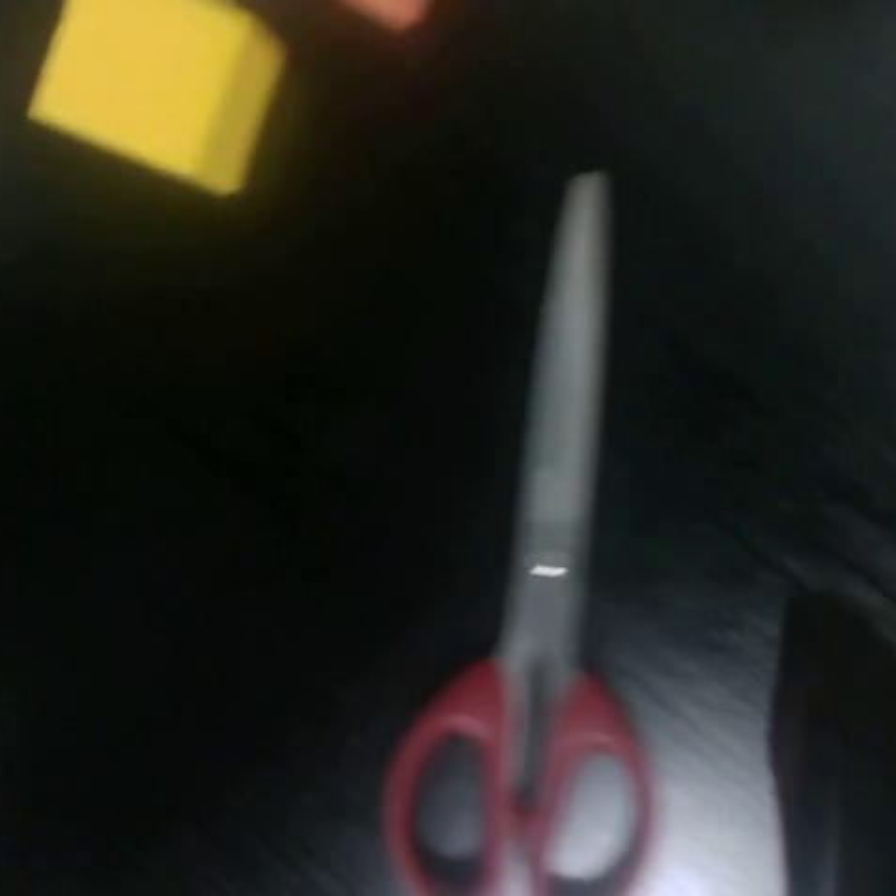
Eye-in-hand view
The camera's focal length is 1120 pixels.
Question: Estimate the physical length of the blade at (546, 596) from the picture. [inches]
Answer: Looks like 4.4 inches.

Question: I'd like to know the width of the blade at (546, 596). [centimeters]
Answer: About 1.6 centimeters, judging by the image.

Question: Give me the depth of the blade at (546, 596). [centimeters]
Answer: I'd say 25.9 centimeters.

